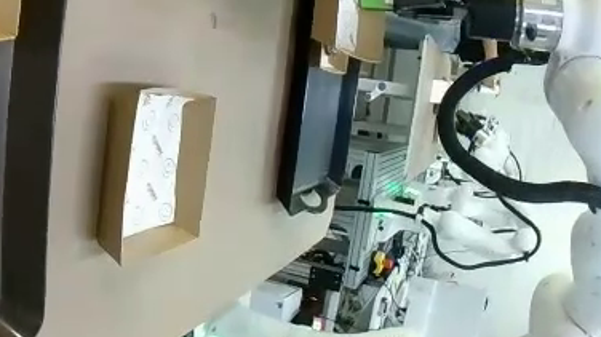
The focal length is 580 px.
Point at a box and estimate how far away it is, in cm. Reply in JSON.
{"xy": [122, 218], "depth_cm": 45.8}
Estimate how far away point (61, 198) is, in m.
0.423
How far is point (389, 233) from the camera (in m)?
2.705
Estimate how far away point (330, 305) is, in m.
2.650
